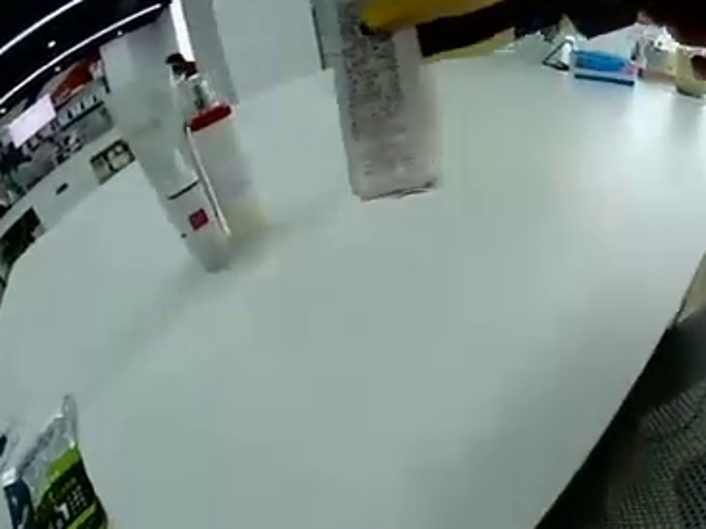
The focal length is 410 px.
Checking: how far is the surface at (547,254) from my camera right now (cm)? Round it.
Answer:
About 26 centimetres.
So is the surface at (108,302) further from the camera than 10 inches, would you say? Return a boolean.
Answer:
True
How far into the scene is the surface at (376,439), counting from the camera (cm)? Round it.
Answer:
About 18 centimetres.
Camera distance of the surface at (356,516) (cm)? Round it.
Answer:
About 15 centimetres.
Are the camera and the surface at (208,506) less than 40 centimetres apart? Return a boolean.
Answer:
True
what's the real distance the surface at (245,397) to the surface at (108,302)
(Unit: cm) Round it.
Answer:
About 26 centimetres.
